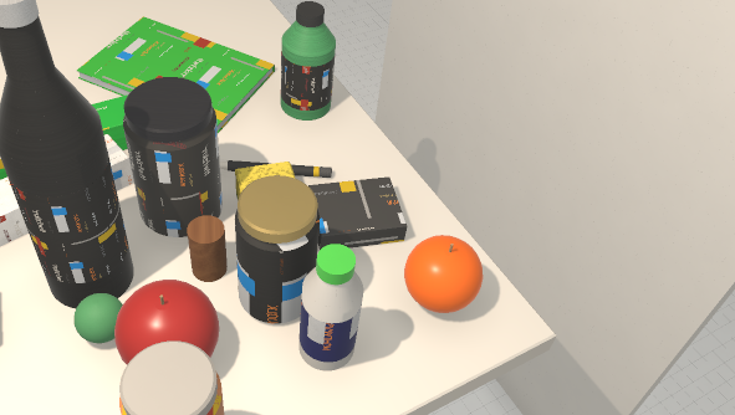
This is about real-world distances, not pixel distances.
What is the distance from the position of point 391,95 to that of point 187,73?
63.6cm

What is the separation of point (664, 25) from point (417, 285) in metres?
0.447

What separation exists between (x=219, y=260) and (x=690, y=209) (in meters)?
0.579

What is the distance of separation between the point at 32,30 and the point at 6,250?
0.296 metres

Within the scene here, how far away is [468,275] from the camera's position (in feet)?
2.134

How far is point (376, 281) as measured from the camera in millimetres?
708

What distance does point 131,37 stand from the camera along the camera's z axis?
906 mm

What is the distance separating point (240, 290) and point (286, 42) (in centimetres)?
29.0

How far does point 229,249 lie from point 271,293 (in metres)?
0.112

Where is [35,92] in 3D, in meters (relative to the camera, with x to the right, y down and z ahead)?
(-0.228, -0.079, 0.496)

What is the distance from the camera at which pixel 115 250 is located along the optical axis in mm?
625

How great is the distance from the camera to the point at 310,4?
2.565ft

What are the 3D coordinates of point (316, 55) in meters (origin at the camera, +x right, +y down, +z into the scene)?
(-0.055, -0.164, 0.787)

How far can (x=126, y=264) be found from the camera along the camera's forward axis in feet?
2.151

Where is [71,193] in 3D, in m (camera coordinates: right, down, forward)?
(-0.224, -0.011, 0.548)

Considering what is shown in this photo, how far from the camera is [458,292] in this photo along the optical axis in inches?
25.55

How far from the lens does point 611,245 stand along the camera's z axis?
104.4cm

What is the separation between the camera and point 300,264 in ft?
1.983
